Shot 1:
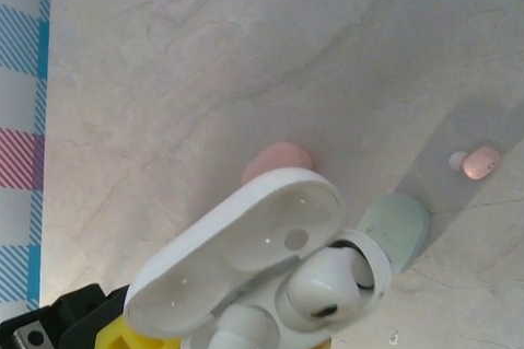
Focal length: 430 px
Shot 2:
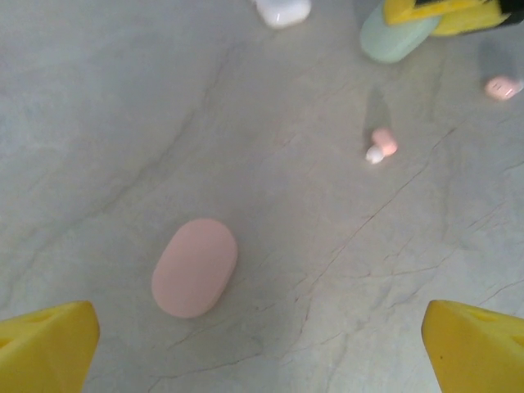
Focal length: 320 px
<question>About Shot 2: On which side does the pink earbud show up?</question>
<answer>right</answer>
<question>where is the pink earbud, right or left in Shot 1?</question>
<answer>right</answer>
